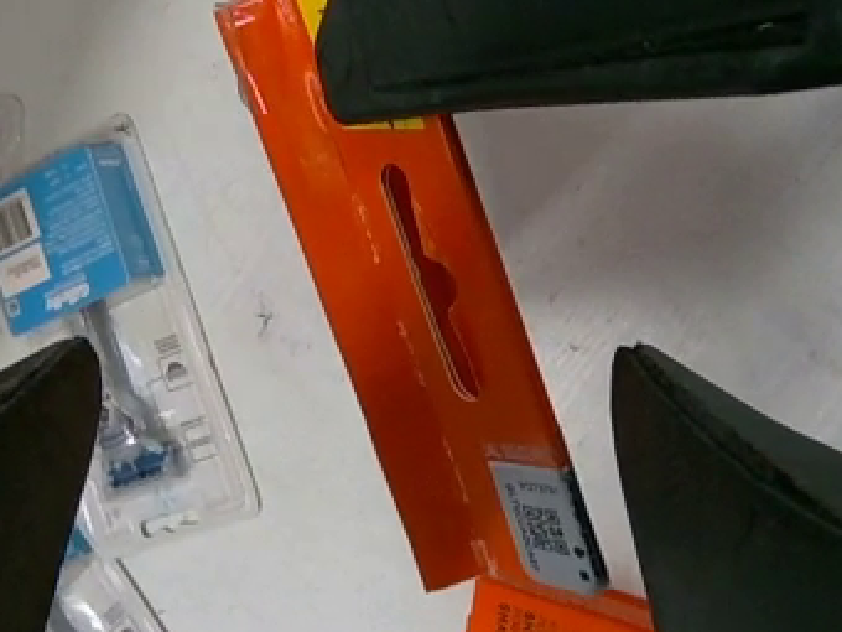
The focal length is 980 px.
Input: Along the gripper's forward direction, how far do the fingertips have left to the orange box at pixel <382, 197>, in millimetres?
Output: about 13 millimetres
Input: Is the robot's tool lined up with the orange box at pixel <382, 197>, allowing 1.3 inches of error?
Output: yes
